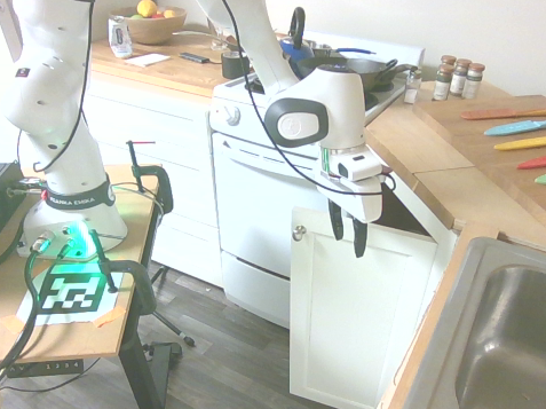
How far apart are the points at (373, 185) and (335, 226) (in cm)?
18.4
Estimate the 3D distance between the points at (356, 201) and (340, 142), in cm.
10.6
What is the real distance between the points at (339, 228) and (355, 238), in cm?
8.6
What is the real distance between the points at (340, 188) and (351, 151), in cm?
8.5
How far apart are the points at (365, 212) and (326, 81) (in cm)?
22.7
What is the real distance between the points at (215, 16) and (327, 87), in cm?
20.3
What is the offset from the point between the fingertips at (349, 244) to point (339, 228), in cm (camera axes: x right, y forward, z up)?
-2.0, 1.8, 3.4
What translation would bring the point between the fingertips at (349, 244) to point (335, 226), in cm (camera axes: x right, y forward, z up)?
-2.8, 1.2, 3.9
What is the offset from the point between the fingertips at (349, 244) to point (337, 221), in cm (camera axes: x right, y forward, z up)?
-2.6, 0.8, 4.8
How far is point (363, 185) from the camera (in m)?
0.77
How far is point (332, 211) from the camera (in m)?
0.94
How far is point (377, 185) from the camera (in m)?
0.78
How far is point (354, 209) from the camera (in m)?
0.82
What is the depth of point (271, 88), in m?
0.84
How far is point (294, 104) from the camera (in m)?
0.74
